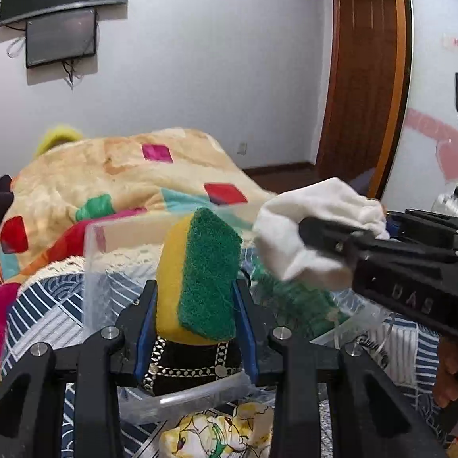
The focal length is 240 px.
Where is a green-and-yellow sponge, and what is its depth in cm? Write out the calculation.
Location: (197, 269)
Edges: (157, 273), (234, 278)
Size in pixels = √((234 − 157)² + (278 − 273)²) = 77 px
Actual size ≈ 4.0 cm
Distance from the camera = focal length × actual size ÷ size in pixels = 240 × 4.0 ÷ 77 = 12.5 cm
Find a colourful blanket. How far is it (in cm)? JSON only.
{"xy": [78, 183], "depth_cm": 55.5}
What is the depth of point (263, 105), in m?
1.66
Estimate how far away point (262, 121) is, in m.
1.73
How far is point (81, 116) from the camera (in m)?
1.18
